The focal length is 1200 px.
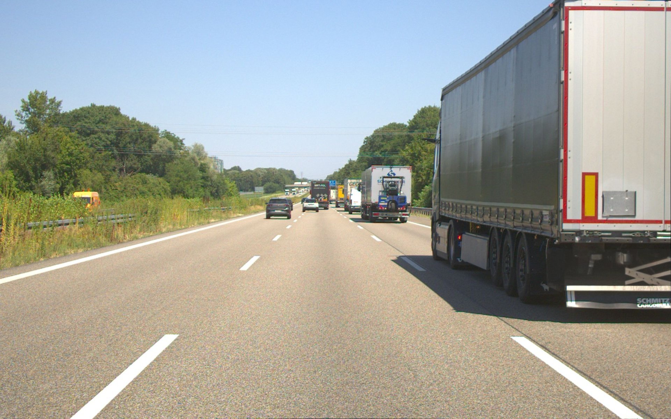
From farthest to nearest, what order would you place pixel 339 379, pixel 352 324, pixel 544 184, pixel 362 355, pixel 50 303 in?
pixel 50 303 > pixel 544 184 > pixel 352 324 > pixel 362 355 > pixel 339 379

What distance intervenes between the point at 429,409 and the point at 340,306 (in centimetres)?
843

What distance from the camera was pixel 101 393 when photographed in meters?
9.44

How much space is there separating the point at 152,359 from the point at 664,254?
6937 millimetres

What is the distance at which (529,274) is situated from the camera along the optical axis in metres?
17.7

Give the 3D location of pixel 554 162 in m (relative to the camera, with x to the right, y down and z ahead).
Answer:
(2.89, -0.56, 15.62)

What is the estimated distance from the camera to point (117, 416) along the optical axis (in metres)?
8.39

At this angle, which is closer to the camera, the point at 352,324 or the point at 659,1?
the point at 659,1

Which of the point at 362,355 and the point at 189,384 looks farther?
the point at 362,355

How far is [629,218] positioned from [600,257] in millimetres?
2049

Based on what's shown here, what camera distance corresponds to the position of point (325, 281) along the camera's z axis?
870 inches

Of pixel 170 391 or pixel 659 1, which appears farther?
pixel 659 1

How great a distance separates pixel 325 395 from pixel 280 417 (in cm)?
99

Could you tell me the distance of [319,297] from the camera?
18.9 m

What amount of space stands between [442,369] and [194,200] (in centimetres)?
5630

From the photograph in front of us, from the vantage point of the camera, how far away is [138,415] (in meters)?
8.51

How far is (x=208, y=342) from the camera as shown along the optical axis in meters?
12.8

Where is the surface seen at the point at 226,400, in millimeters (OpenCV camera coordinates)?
(-820, 1496, 9236)

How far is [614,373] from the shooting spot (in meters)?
10.8

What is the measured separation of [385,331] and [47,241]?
18.3 metres

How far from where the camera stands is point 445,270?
26.2 m

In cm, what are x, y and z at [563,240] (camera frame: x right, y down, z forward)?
(284, 43, 1476)

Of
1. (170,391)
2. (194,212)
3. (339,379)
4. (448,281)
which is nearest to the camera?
(170,391)
